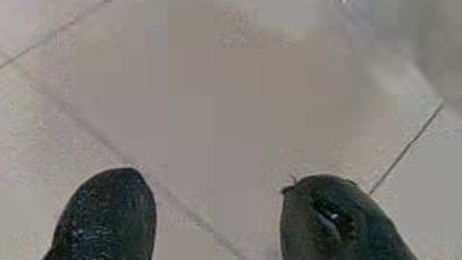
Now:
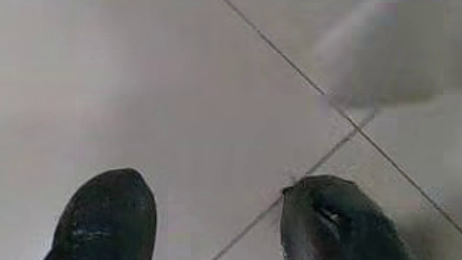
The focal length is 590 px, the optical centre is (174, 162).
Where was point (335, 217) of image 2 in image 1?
on the gripper
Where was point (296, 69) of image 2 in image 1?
[223, 251]
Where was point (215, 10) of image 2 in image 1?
hidden
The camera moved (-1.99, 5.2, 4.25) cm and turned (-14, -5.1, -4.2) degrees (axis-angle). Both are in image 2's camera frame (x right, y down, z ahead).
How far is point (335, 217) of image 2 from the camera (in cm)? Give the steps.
Match in image 1: it moves with the camera, so can't triangulate
Depth ≈ 8.6 cm
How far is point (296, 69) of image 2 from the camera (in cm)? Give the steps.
Match in image 1: (223, 251)
Lens distortion: small
Corrected for the turn = (223, 251) rotated by (14, 5.1, 4.2) degrees = (275, 112)
Disparity in y = 112 - 69 = 43 px
Pixels from centre = 112 - 162 = -50 px
Depth = (focal length × move down - pixels from centre × move ahead) / disparity = (590 × 5.2 - (-50) × 4.25) / 43 = (3068 - (-212.5)) / 43 = 3280.5 / 43 = 76.3 cm
